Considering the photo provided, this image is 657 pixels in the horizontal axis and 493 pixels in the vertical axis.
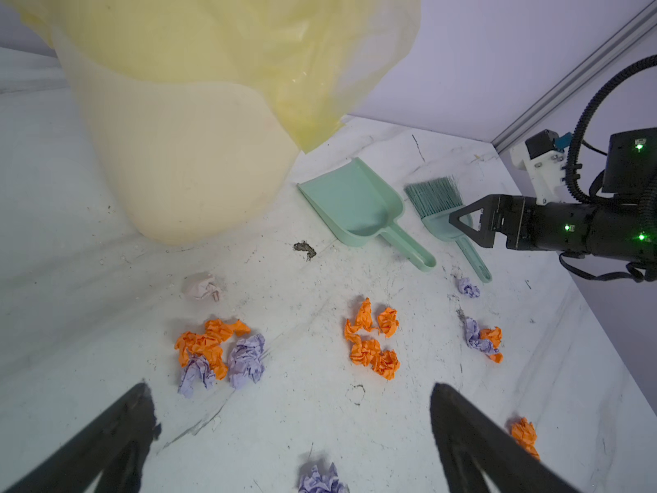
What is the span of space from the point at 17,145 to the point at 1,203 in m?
0.072

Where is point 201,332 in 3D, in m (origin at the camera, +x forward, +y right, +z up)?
(0.269, -0.129, -0.081)

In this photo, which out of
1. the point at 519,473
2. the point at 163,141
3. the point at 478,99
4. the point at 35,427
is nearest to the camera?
the point at 519,473

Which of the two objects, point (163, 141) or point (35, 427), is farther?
point (35, 427)

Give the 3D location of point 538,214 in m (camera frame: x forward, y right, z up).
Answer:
(0.394, 0.267, 0.039)

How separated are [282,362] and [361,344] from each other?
0.092 meters

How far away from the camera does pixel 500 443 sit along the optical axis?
7.5 centimetres

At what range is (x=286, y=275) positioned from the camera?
34.0cm

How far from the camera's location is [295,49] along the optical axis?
0.491 ft

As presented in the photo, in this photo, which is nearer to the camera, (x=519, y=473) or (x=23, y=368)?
(x=519, y=473)

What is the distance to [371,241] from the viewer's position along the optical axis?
1.412ft

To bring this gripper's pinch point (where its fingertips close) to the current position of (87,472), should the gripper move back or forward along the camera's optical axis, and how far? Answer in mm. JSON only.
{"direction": "back", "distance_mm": 34}

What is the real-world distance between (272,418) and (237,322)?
93 mm

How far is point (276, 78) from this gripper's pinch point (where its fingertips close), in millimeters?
156

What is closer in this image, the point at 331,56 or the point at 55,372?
the point at 331,56

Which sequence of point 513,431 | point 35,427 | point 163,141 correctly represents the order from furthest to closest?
point 513,431 → point 35,427 → point 163,141

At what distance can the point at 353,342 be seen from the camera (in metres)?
0.340

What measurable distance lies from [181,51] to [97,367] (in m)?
0.248

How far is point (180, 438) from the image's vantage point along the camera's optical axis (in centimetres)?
22.7

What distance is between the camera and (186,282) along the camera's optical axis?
0.283 m

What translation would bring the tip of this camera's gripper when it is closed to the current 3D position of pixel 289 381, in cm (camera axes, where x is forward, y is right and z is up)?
(19.5, -3.0, -8.2)

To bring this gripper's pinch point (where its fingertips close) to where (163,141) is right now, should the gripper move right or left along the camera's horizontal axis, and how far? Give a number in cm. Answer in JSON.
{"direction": "left", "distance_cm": 8.9}

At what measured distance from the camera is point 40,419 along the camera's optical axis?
0.191 meters

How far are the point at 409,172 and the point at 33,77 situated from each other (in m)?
0.580

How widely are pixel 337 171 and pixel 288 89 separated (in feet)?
0.966

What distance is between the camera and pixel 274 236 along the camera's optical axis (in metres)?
0.357

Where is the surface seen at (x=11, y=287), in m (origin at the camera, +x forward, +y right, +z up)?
(0.213, -0.281, -0.034)
